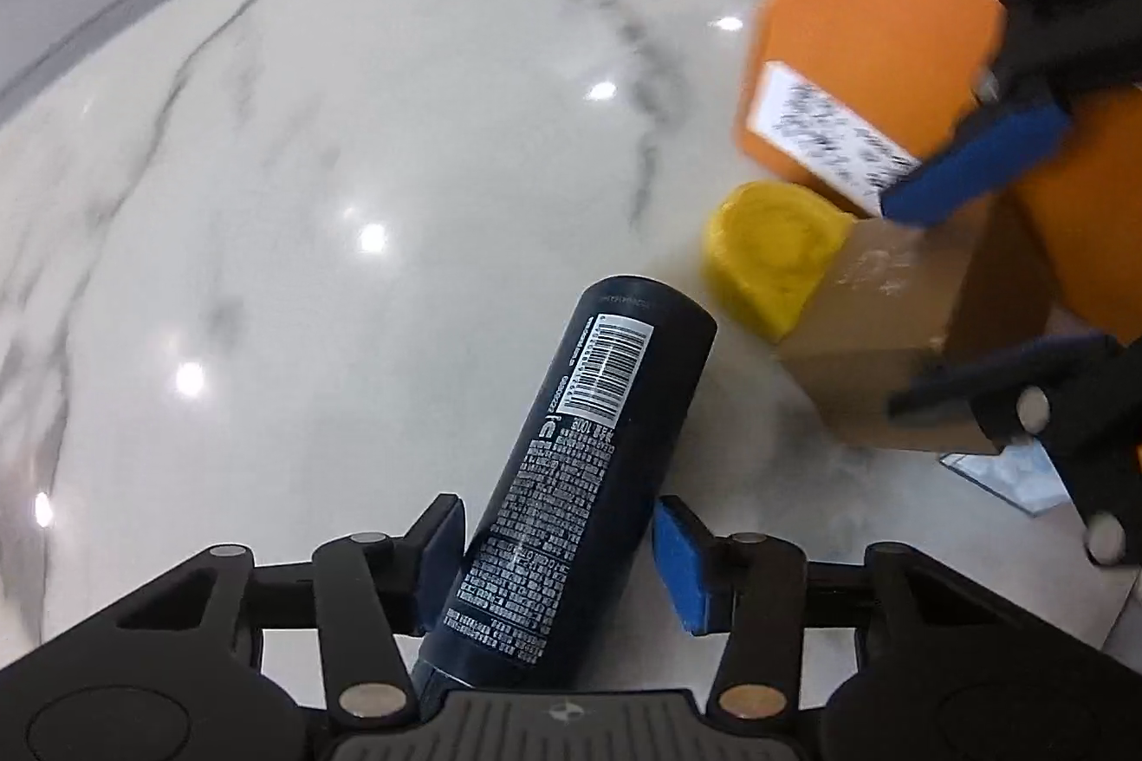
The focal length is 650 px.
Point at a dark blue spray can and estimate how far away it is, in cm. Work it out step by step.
Location: (589, 439)
Opposite edges: (501, 476), (638, 544)
Size in the image = √((638 - 501)² + (544 - 476)²) = 153 px
Real size ≈ 3.6 cm
Depth = focal length × real size / size in the image = 650 × 3.6 / 153 = 15.3 cm
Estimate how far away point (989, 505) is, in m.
0.182
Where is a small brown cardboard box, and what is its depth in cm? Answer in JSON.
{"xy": [884, 318], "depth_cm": 14.5}
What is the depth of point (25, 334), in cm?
21.9
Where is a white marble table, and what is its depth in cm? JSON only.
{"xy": [303, 214], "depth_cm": 23.7}
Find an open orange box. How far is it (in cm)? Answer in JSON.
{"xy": [884, 6], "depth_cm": 14.3}
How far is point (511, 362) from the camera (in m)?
0.208
